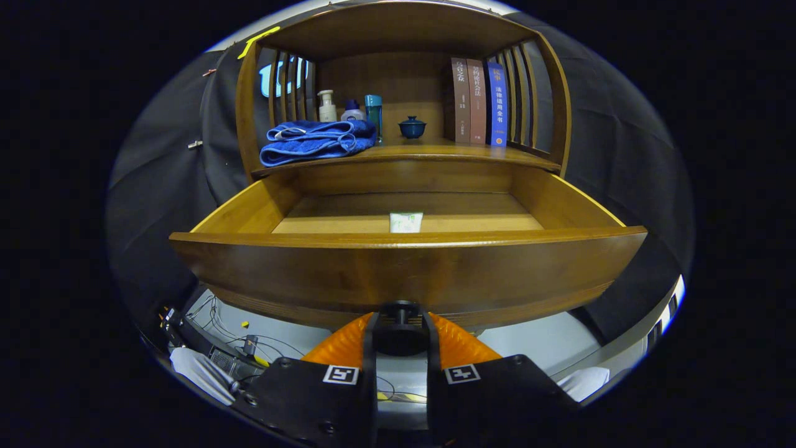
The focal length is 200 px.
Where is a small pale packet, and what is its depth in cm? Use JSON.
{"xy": [405, 222], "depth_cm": 31.6}
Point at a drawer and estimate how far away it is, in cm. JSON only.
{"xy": [405, 267], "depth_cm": 12.1}
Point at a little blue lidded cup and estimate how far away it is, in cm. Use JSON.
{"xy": [412, 127], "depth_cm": 43.5}
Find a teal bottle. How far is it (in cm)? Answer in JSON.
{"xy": [374, 109], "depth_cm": 39.1}
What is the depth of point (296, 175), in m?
0.396
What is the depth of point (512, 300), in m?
0.140
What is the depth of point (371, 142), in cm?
36.0
